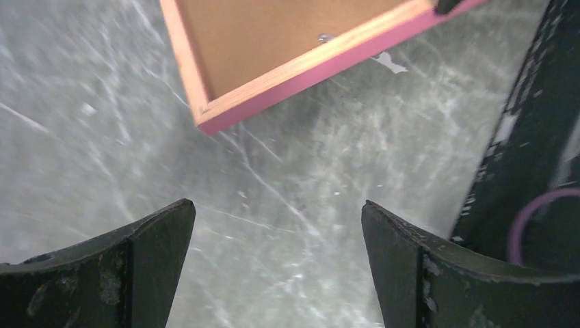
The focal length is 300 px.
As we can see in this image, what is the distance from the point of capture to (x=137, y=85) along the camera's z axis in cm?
35.4

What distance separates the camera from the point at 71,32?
374 millimetres

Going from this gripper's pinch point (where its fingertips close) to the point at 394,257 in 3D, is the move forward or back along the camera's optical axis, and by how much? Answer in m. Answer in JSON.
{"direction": "back", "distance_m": 0.047}

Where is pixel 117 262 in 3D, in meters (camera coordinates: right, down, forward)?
(-0.048, 0.027, 0.081)

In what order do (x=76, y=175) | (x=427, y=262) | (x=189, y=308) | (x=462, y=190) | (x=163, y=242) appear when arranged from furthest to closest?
(x=76, y=175) > (x=189, y=308) > (x=462, y=190) > (x=163, y=242) > (x=427, y=262)

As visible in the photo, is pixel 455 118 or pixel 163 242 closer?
pixel 163 242

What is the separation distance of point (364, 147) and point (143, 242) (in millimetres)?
252

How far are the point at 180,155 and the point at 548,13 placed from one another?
41.5cm

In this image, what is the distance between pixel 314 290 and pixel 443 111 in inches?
8.92

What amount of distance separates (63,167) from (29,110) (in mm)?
92

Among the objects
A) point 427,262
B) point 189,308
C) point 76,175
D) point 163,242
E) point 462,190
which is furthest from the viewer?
point 76,175

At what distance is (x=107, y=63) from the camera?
36.2 centimetres

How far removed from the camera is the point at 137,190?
34.0 centimetres

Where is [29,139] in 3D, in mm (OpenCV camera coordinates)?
(-327, -34, 367)

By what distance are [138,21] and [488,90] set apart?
409mm

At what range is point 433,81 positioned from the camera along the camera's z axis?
307 mm

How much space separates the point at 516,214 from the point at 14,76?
0.604 metres

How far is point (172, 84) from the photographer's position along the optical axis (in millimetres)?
347

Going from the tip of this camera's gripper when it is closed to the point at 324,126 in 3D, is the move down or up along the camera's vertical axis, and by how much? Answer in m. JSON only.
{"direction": "up", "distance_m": 0.060}

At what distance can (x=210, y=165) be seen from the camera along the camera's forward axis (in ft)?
1.087

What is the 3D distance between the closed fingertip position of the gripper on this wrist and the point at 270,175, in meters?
0.172

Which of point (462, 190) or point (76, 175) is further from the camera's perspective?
point (76, 175)

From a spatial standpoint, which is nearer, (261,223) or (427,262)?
(427,262)

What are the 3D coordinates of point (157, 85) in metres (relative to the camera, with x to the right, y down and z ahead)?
(-0.157, -0.096, 0.350)

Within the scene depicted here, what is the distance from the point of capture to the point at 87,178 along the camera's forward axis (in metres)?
0.351

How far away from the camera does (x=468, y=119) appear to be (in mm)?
298

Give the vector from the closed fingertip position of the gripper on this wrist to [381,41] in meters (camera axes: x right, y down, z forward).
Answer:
(0.073, -0.108, 0.065)
